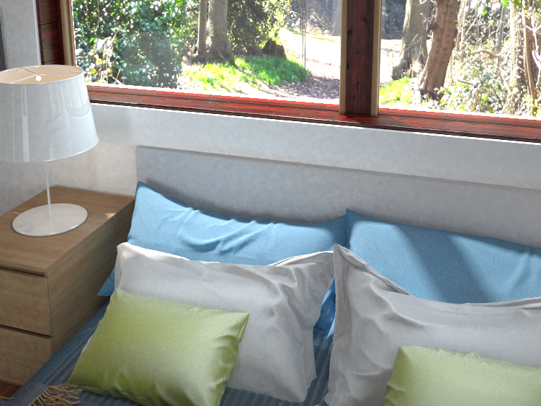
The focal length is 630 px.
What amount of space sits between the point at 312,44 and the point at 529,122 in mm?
836

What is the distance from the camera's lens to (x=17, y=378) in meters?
2.42

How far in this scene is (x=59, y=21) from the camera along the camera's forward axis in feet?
8.78

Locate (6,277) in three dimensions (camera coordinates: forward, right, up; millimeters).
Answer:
(2253, -910, -251)

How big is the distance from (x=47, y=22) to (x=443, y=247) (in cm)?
185

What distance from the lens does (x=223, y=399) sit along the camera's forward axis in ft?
6.43

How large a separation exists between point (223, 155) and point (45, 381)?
0.99 meters

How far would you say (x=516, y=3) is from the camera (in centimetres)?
209

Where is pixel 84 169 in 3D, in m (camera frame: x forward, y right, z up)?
(2.77, -0.81, 0.15)

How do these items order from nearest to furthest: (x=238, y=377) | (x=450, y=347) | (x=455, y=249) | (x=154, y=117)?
(x=450, y=347) < (x=238, y=377) < (x=455, y=249) < (x=154, y=117)

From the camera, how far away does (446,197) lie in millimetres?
2268

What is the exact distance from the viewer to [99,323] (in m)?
2.04

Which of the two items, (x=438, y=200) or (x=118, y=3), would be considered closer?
(x=438, y=200)

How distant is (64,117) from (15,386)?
1006mm

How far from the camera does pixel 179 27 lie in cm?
252

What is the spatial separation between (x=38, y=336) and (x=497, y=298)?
154 cm

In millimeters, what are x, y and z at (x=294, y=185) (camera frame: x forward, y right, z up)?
(2438, 93, 68)

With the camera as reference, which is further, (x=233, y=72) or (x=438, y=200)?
(x=233, y=72)

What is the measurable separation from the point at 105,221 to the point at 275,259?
717 millimetres

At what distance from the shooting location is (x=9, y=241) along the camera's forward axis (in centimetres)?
236

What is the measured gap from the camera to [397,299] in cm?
194

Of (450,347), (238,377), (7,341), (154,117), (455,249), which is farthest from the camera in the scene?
(154,117)
